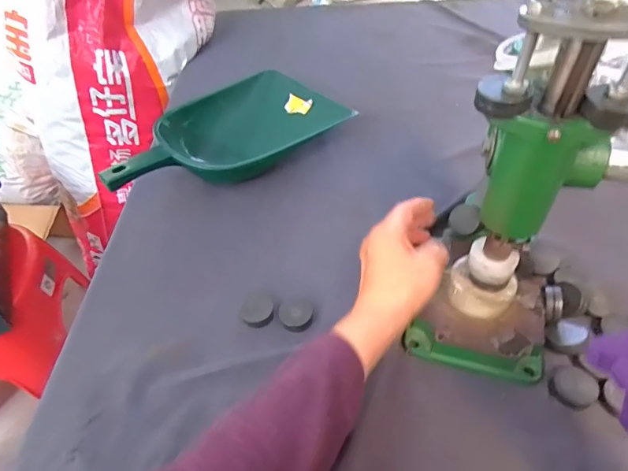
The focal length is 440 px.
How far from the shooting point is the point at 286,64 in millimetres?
799

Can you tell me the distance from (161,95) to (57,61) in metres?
0.176

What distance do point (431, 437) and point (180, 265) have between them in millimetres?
302

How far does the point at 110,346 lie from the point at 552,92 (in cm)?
41.8

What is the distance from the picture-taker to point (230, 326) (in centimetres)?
44.9

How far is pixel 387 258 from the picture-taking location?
366 mm

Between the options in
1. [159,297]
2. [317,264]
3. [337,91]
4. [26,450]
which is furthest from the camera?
[337,91]

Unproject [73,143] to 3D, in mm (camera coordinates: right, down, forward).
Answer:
(-465, -177, 826)

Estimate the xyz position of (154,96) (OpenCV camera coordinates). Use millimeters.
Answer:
(-296, -258, 805)

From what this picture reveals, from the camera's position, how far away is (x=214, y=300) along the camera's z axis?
0.468m

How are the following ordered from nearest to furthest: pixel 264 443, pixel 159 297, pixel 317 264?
pixel 264 443, pixel 159 297, pixel 317 264

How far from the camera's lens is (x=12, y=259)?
2.486ft

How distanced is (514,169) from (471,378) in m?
0.194

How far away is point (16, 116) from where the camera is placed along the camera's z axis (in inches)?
42.47

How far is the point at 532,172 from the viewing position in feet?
1.018

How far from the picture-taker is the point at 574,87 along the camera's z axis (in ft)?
0.887

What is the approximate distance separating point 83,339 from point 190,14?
0.640 metres

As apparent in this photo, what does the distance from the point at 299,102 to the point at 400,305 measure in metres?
0.388

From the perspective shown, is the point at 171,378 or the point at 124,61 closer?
the point at 171,378

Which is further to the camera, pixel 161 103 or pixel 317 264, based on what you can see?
pixel 161 103

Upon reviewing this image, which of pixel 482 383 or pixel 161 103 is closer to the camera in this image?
pixel 482 383

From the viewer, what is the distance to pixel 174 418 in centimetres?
38.5

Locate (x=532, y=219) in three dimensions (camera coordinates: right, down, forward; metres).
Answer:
(0.158, -0.012, 0.336)
